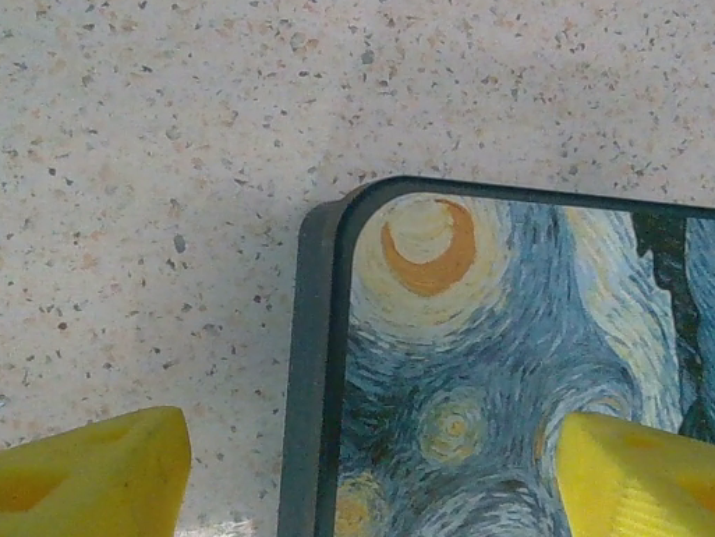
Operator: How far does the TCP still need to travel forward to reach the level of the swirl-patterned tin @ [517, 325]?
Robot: 1.0 in.
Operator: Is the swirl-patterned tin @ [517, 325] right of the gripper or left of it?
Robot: Right.
